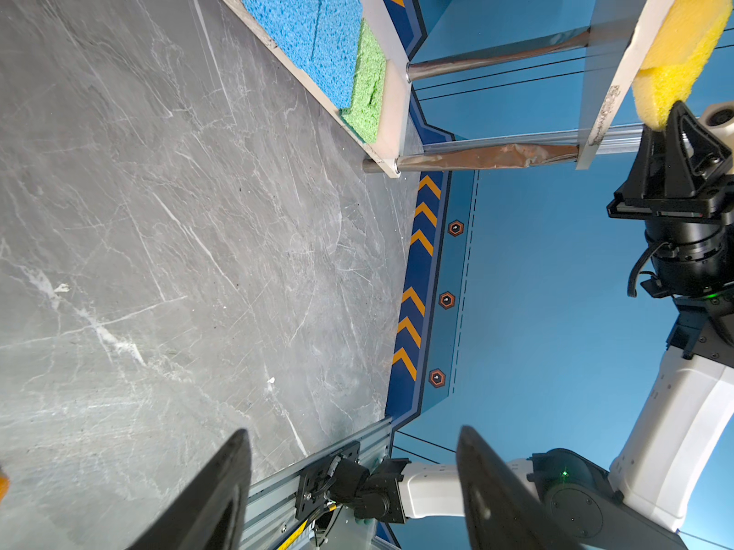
| left or right from the jaws to the green sponge @ [362, 115] | right |
| the yellow sponge @ [695, 21] L-R distance from jaws (centimetres; count right as positive) | 22.9 |
| end effector advance needed to reach the green sponge @ [362, 115] (centimetres) | 36.8 |
